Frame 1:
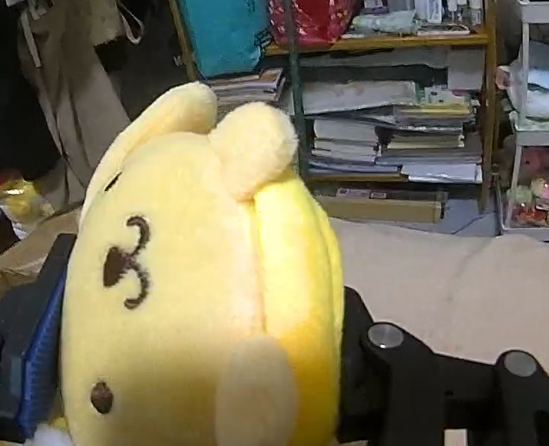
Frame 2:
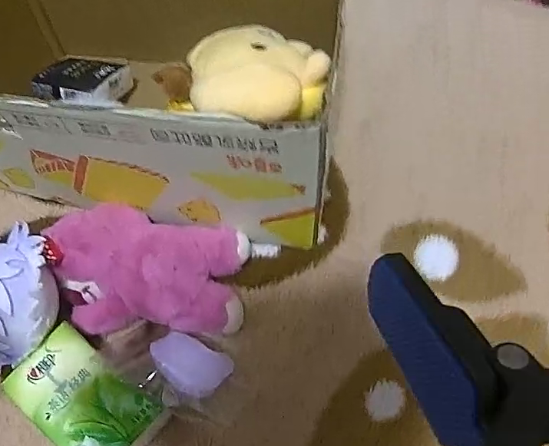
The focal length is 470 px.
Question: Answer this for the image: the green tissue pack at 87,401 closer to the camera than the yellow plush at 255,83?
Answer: no

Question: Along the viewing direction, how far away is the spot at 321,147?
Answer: About 7.6 inches.

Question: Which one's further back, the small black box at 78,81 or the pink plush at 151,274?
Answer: The more distant is the small black box.

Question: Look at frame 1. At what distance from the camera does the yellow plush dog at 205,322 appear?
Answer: 2.9 inches or so.

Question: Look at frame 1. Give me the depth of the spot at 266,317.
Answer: Close to 3.1 inches.

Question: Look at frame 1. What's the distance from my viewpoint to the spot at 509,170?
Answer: I'd estimate 40.2 inches.

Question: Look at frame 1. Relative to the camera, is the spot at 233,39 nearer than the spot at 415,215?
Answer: yes

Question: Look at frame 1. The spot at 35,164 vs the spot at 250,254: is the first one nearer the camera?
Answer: no

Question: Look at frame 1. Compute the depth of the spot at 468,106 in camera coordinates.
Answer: 38.2 inches or so.

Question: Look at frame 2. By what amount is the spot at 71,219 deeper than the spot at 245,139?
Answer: Just about 2.0 inches.

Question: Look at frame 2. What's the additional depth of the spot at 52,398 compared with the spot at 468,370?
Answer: That's about 5.2 inches.

